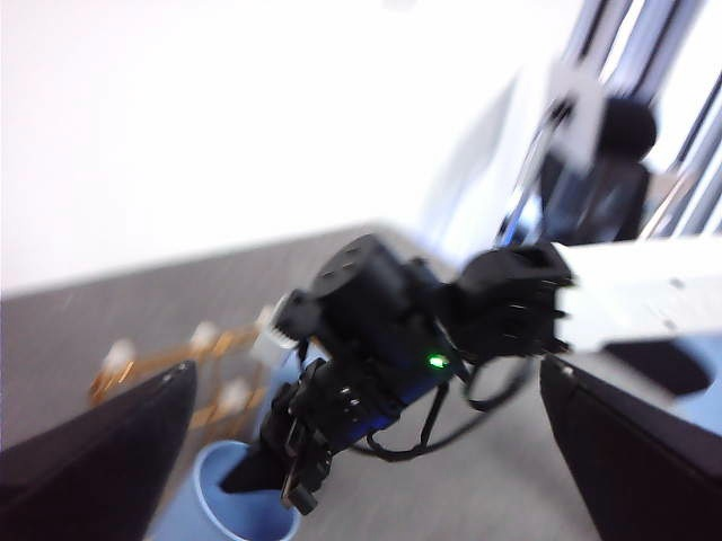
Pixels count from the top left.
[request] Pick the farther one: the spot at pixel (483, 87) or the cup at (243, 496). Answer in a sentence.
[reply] Comparing the spot at pixel (483, 87) with the cup at (243, 496), the object at greater depth is the spot at pixel (483, 87).
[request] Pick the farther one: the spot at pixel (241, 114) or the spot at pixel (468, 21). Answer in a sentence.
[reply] Comparing the spot at pixel (241, 114) with the spot at pixel (468, 21), the object at greater depth is the spot at pixel (468, 21).
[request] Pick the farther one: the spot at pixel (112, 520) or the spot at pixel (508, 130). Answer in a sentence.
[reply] Comparing the spot at pixel (112, 520) with the spot at pixel (508, 130), the object at greater depth is the spot at pixel (508, 130).
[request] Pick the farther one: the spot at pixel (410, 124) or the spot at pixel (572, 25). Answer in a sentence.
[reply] Comparing the spot at pixel (410, 124) with the spot at pixel (572, 25), the object at greater depth is the spot at pixel (572, 25).
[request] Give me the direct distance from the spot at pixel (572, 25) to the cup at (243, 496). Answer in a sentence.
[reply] The real-world distance between the spot at pixel (572, 25) and the cup at (243, 496) is approximately 148 cm.
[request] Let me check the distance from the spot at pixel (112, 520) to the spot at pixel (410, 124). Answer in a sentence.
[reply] The segment joining the spot at pixel (112, 520) and the spot at pixel (410, 124) has a length of 115 cm.
